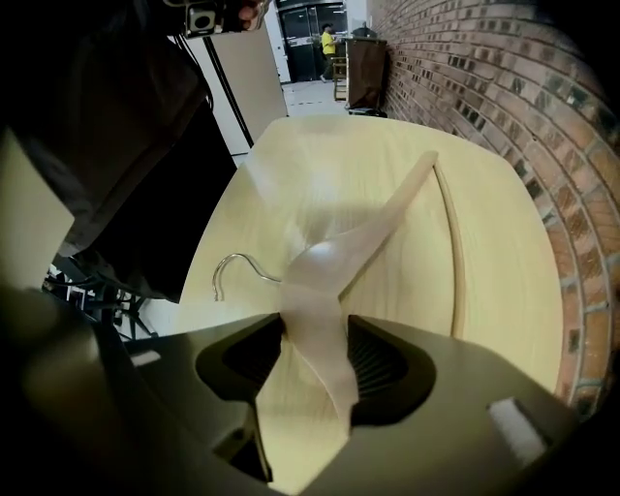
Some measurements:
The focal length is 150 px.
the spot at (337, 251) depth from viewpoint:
117 mm
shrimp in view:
no
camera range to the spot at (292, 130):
230 mm
